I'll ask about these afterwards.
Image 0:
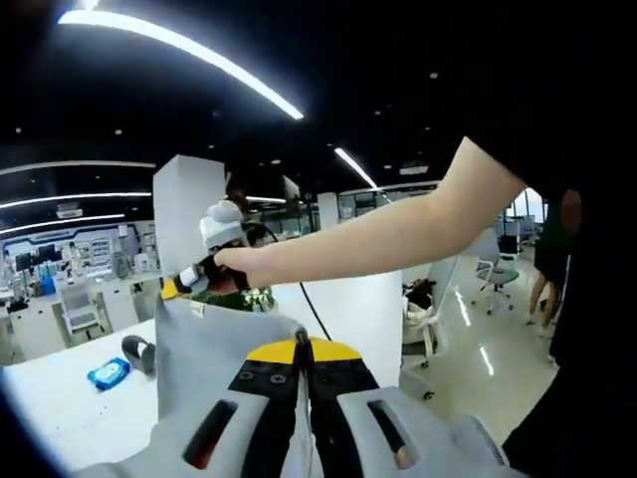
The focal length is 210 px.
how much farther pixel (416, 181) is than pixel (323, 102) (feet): 10.4
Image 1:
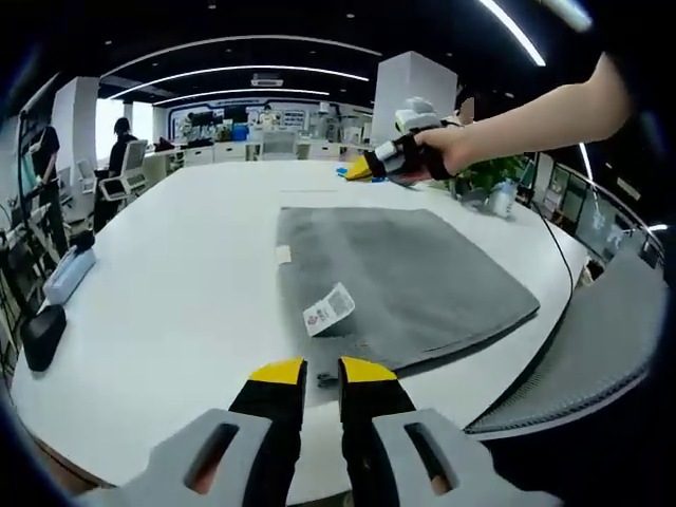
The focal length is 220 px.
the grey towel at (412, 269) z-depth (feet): 0.9
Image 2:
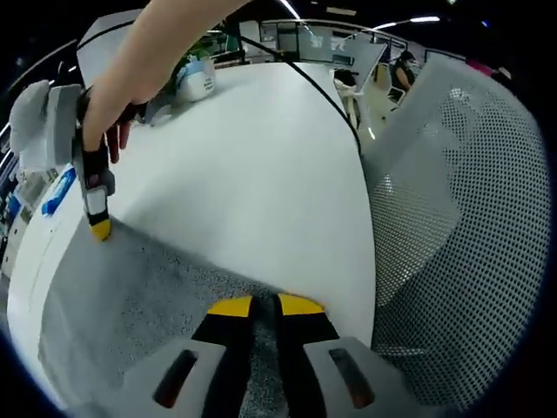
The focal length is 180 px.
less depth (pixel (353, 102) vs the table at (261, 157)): table at (261, 157)
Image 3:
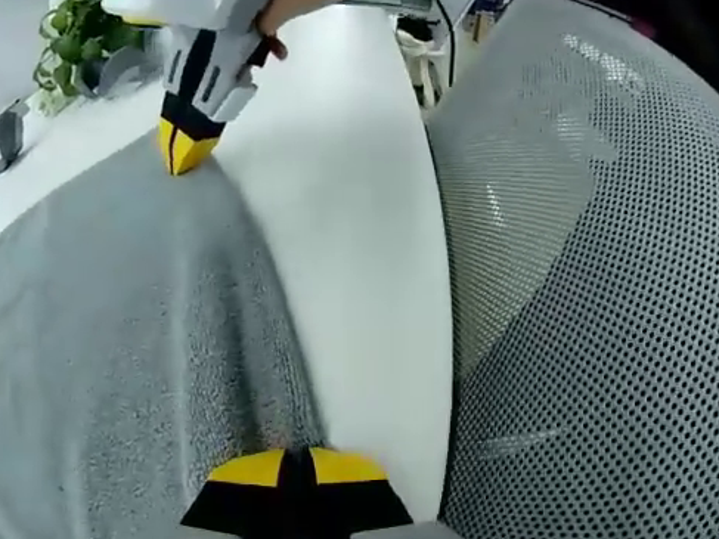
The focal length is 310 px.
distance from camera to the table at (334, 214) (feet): 0.6
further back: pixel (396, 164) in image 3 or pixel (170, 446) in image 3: pixel (396, 164) in image 3
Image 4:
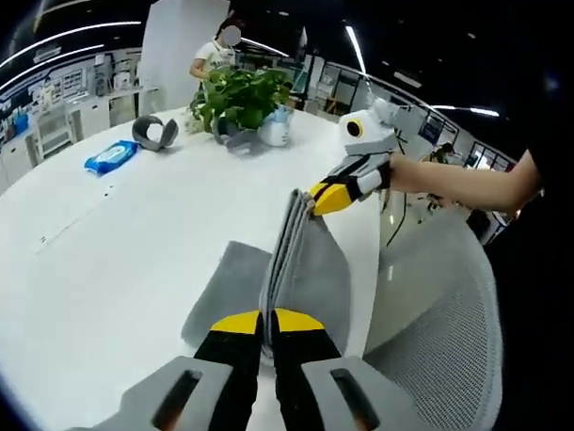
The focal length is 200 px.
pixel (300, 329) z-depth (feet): 0.3
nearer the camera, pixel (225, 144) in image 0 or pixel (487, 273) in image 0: pixel (487, 273) in image 0
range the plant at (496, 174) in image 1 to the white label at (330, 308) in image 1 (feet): 2.8
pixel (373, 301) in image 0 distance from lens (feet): 3.1
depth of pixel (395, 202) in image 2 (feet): 0.5
